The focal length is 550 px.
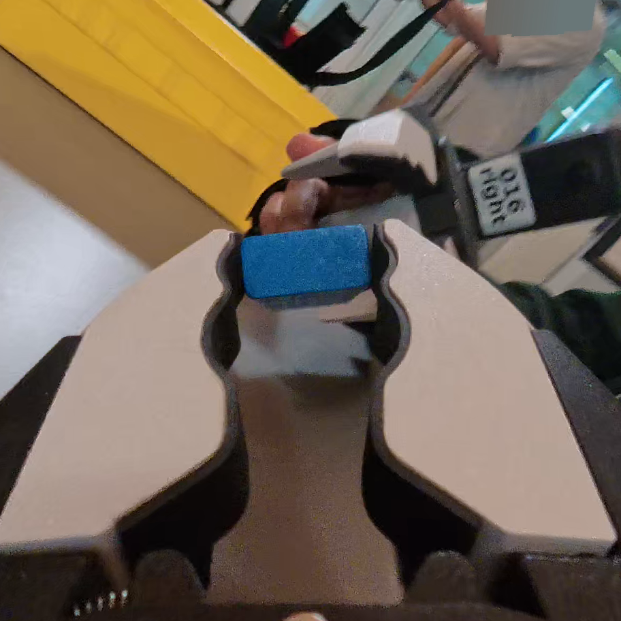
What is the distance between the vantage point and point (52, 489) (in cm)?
7.0

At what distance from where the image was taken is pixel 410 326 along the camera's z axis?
9.5 centimetres

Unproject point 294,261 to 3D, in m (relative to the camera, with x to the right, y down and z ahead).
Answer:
(-0.004, -0.012, 0.124)

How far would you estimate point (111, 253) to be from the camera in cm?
30.3

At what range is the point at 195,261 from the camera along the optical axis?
0.112 metres

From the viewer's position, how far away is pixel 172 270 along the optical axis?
0.360ft

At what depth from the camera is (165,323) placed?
0.096 metres

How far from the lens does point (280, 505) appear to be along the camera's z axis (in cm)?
25.0

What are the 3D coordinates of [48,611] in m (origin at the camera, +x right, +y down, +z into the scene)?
(-0.027, 0.030, 0.059)

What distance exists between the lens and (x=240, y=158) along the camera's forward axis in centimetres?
41.9

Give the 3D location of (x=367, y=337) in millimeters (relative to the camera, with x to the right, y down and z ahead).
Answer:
(48, 19, 466)

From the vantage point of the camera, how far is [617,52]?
14.392 ft
